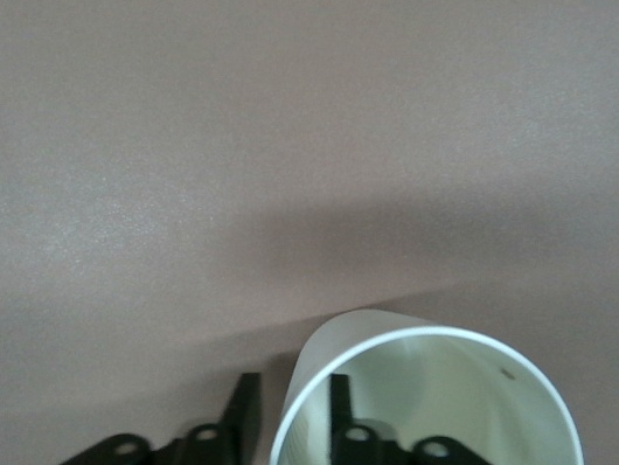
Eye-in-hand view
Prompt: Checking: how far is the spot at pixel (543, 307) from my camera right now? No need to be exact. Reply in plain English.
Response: Roughly 19 centimetres from the viewpoint.

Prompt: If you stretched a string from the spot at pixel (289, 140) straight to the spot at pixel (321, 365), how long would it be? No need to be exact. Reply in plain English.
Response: Approximately 10 centimetres.

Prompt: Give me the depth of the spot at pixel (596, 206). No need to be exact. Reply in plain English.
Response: It's 19 centimetres away.

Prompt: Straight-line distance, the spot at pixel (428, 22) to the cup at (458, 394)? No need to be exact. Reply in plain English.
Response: Around 15 centimetres, point to point.

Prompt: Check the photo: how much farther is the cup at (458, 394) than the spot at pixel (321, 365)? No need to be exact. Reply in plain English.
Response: Depth difference is 6 centimetres.

